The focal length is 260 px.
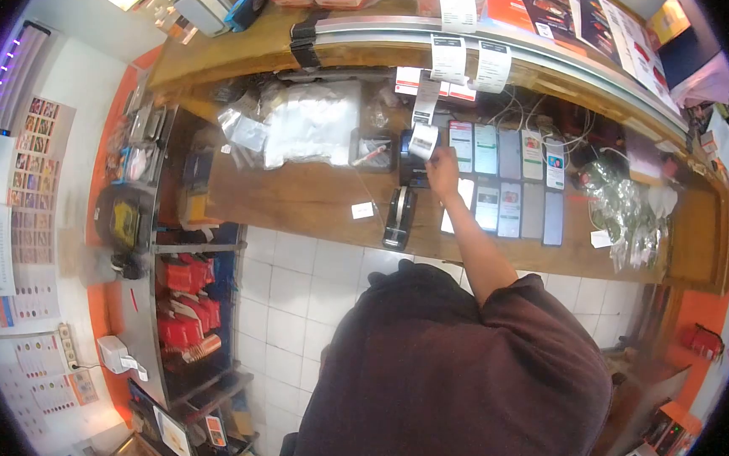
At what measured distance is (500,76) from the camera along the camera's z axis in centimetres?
33.7

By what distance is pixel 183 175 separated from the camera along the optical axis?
1593 millimetres

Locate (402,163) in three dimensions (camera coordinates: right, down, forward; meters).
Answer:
(0.105, -0.176, 0.693)

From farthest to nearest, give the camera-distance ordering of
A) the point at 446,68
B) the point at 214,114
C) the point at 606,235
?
the point at 214,114 > the point at 606,235 > the point at 446,68

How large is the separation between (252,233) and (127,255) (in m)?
0.968

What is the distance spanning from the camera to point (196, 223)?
1601 millimetres

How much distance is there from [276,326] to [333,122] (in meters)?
1.504

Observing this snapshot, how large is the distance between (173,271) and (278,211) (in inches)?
49.13

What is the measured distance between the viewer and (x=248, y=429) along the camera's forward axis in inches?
58.15

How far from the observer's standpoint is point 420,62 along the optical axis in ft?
1.290

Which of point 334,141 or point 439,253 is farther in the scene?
point 334,141

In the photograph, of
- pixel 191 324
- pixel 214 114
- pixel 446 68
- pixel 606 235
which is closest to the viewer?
pixel 446 68

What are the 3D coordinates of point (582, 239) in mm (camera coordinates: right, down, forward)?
(705, 42, 623)

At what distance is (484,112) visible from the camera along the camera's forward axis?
0.657 m

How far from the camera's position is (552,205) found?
63.5 cm

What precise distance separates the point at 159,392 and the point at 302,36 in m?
1.793

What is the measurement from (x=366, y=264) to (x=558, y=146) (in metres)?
1.230

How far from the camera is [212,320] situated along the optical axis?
1562 millimetres

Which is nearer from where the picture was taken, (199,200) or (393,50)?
(393,50)

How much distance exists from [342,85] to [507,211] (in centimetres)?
63.2

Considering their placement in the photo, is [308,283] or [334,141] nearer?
[334,141]

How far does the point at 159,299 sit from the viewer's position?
135.2 cm

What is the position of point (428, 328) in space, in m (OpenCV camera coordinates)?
(0.081, 0.127, 0.305)
